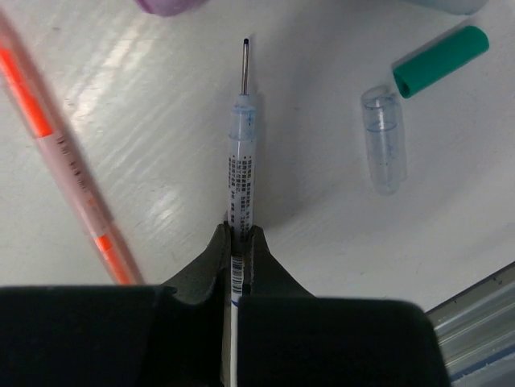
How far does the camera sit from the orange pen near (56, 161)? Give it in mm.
126
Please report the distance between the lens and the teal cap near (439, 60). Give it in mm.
115
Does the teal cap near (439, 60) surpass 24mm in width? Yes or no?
No
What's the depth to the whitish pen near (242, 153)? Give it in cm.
12.4
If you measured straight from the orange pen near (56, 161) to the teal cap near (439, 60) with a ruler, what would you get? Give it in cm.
15.3
